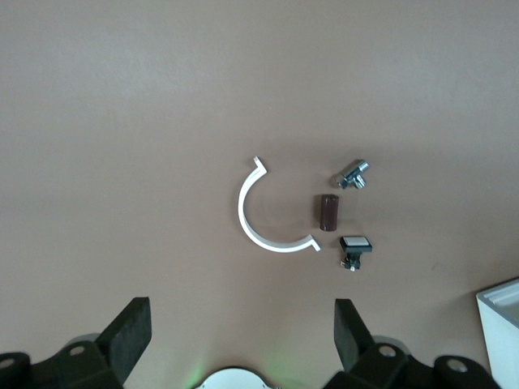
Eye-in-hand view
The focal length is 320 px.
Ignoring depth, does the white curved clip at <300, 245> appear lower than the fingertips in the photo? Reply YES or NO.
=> NO.
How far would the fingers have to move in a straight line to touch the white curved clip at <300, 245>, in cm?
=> Estimated at 41.2 cm.
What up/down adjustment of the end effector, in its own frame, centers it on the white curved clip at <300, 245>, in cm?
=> Go 5.8 cm down.
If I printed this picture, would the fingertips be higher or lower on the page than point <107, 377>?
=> In the picture, the fingertips appear higher than point <107, 377>.
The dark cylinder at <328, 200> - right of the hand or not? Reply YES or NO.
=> YES.
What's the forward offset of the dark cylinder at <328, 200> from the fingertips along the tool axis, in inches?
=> 14.8 in from the fingertips.
